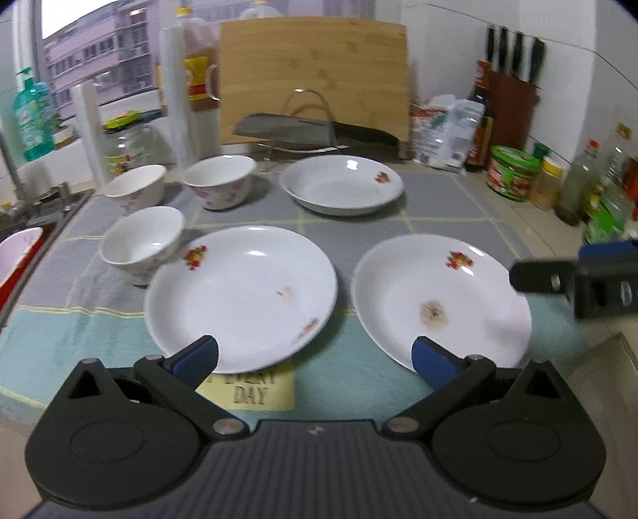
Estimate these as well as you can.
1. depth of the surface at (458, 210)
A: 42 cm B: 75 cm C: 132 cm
A
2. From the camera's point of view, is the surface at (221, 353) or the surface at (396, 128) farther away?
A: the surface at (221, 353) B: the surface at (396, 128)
B
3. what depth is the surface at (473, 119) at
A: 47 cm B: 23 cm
A
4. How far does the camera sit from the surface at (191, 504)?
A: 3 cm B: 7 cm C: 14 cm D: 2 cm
A
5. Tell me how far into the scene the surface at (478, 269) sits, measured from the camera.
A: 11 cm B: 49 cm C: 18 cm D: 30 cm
D
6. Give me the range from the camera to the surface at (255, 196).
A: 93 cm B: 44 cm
B
